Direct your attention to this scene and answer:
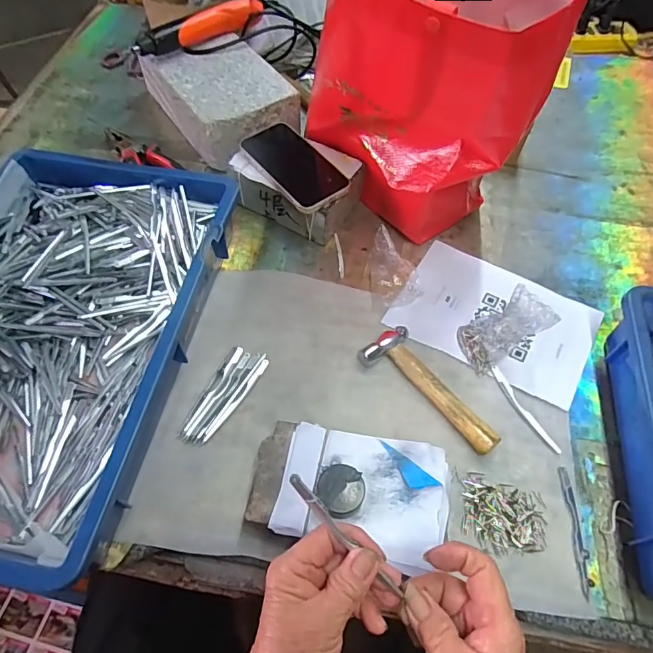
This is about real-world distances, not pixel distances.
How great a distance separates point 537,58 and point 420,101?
98mm

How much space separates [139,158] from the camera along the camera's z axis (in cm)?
61.6

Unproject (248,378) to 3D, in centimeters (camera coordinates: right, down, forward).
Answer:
(-8.1, 5.4, 47.2)

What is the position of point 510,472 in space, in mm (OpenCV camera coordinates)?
(174, 139, 434)

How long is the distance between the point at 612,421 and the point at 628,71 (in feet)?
2.111

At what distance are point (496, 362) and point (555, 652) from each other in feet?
2.111

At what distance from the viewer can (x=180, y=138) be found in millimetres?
664

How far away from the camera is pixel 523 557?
0.394 meters

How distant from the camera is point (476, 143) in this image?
1.545 ft

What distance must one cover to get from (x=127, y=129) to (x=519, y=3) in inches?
20.88

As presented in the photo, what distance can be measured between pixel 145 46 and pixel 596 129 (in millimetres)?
653

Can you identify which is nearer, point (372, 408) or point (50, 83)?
point (372, 408)

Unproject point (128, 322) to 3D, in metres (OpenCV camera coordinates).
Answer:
(-0.215, -0.005, 0.490)

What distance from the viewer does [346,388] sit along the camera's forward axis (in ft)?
1.556

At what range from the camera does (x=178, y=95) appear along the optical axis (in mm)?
594

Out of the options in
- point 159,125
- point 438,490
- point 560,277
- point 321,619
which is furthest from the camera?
point 159,125

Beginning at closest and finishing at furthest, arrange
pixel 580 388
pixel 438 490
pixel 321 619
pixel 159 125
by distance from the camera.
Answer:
1. pixel 321 619
2. pixel 438 490
3. pixel 580 388
4. pixel 159 125

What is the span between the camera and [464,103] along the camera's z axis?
1.334 ft

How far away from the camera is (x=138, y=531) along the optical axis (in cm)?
38.4

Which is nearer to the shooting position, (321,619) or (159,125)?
(321,619)

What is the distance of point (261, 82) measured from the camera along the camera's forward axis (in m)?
0.611

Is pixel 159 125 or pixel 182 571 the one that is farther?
pixel 159 125

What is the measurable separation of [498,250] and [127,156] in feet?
1.665
